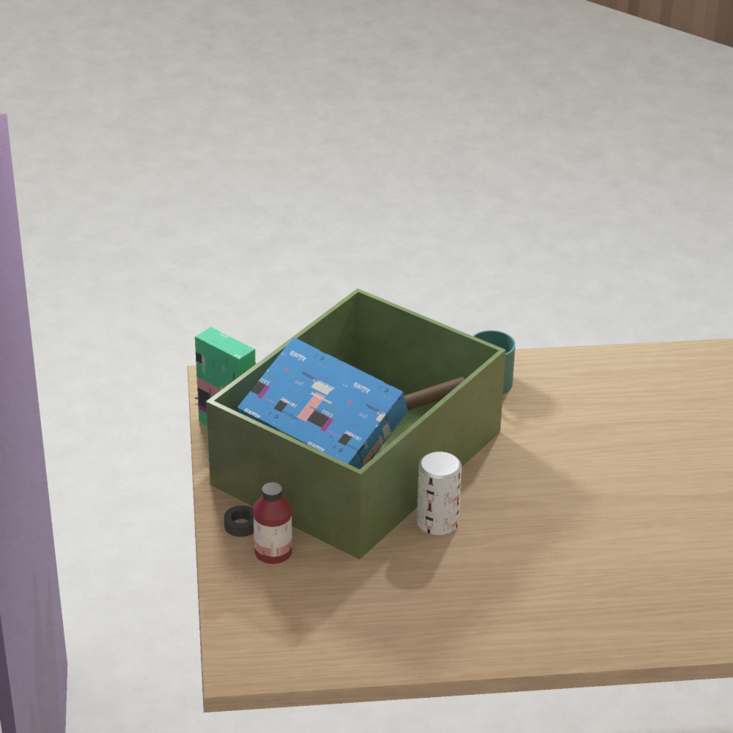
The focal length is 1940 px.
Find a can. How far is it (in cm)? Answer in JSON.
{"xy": [438, 493], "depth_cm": 298.3}
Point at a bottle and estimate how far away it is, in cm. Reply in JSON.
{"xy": [273, 525], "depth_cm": 293.5}
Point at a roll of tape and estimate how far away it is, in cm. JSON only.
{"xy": [238, 527], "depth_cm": 302.0}
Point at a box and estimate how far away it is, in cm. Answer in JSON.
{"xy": [325, 404], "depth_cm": 302.1}
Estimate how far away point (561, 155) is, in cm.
544.8
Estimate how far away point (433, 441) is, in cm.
305.6
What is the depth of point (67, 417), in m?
4.448
